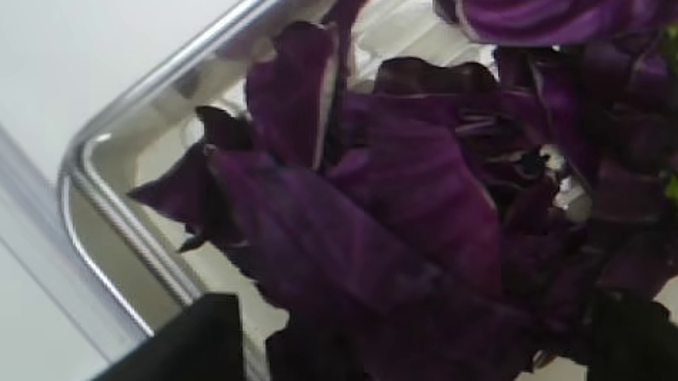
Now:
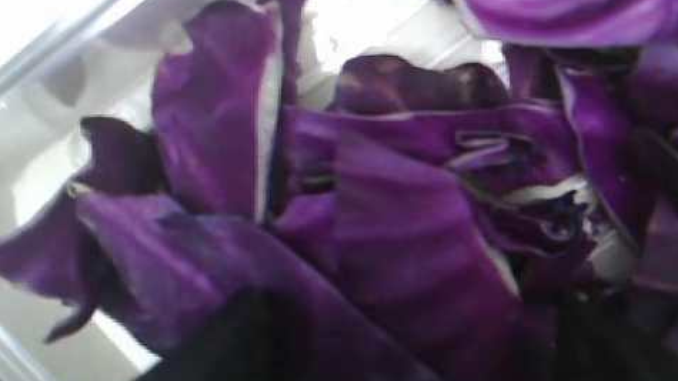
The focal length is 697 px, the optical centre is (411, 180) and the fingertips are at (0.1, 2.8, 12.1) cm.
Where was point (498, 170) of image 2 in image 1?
[491, 139]
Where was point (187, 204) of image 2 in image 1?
[276, 157]
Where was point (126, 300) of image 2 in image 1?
[230, 228]
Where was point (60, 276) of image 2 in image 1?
[189, 207]
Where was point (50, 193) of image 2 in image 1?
[179, 155]
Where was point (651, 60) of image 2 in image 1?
[594, 53]
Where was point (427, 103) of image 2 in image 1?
[439, 89]
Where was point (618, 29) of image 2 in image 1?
[570, 32]
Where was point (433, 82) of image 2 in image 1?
[444, 75]
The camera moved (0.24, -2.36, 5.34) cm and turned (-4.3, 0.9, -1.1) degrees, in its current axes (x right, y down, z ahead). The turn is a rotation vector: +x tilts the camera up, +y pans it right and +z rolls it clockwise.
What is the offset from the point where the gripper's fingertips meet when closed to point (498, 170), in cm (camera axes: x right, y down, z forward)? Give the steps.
Match in image 1: (491, 139)
Lens distortion: small
With the camera's turn undone = (491, 139) rotated by (4.3, -0.9, 1.1) degrees = (482, 88)
Shift in y = 88 - 170 = -82 px
Pixels from centre = 88 - 180 = -92 px
Depth = (focal length * move down - pixels from centre * move ahead) / shift = (697 * (-2.36) - (-92) * 5.34) / (-82) = (-1644.92 - (-491.28)) / (-82) = -1153.64 / (-82) = 14.1 cm
Right of the camera = (x - centre x) * depth / focal length = (498 - 411) * 14.1 / 697 = 1.8 cm
Down from the camera = (y - centre y) * depth / focal length = (170 - 180) * 14.1 / 697 = -0.2 cm
From the fingertips = (right, down, depth) - fingertips = (1.8, -0.2, 14.1) - (0.1, 2.8, 12.1) = (1.7, -3.0, 2.0) cm
Between the fingers? no
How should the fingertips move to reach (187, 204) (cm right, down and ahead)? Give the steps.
Match in image 1: (276, 157)
Lens distortion: small
With the camera's turn undone = (276, 157) rotated by (4.3, -0.9, 1.1) degrees = (265, 102)
Shift in y = 102 - 204 = -102 px
Pixels from centre = 102 - 180 = -78 px
Depth = (focal length * move down - pixels from centre * move ahead) / shift = (697 * (-2.36) - (-78) * 5.34) / (-102) = (-1644.92 - (-416.52)) / (-102) = -1228.4 / (-102) = 12.0 cm
Right of the camera = (x - centre x) * depth / focal length = (187 - 411) * 12.0 / 697 = -3.9 cm
Down from the camera = (y - centre y) * depth / focal length = (204 - 180) * 12.0 / 697 = 0.4 cm
From the fingertips = (right, down, depth) - fingertips = (-3.9, 0.4, 12.0) - (0.1, 2.8, 12.1) = (-4.0, -2.4, -0.1) cm
Between the fingers? no
